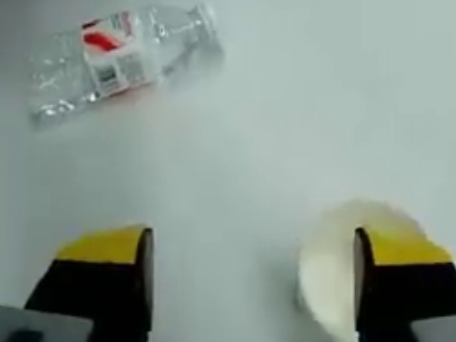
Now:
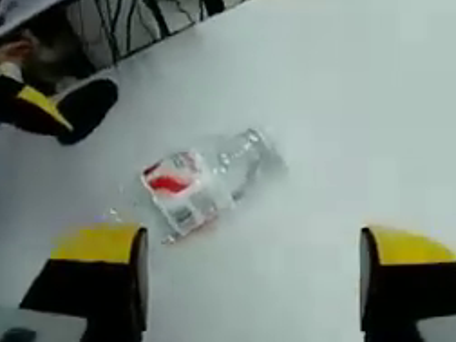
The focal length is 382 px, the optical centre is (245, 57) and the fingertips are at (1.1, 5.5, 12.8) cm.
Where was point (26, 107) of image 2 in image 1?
out of view
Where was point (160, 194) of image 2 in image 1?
[91, 50]
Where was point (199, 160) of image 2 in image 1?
[137, 24]
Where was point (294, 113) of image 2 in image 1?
[247, 6]
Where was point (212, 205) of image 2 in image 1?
[139, 73]
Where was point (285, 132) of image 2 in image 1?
[232, 24]
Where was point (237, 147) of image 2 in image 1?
[180, 23]
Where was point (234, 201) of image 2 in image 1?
[162, 76]
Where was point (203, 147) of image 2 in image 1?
[144, 12]
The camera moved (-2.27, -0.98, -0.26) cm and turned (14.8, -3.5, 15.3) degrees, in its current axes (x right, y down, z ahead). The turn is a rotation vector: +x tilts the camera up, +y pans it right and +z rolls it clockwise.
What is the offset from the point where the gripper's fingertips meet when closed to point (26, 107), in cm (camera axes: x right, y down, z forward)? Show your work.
In image 1: out of view, so can't triangulate
Depth by eye ≈ 23.0 cm
Right of the camera ≈ -15.1 cm
Down from the camera ≈ 3.4 cm
From the fingertips = (right, down, depth) − fingertips = (-15.1, 3.4, 23.0) − (1.1, 5.5, 12.8) = (-16.2, -2.1, 10.2) cm
Is that point where the fingertips would close? no
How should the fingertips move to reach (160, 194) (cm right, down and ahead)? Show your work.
In image 1: (91, 50)
Lens distortion: too large to triangulate
Depth by eye ≈ 26.3 cm
Right of the camera ≈ -6.3 cm
Down from the camera ≈ 10.1 cm
From the fingertips = (right, down, depth) − fingertips = (-6.3, 10.1, 26.3) − (1.1, 5.5, 12.8) = (-7.4, 4.6, 13.5) cm
Is that point where the fingertips would close? no
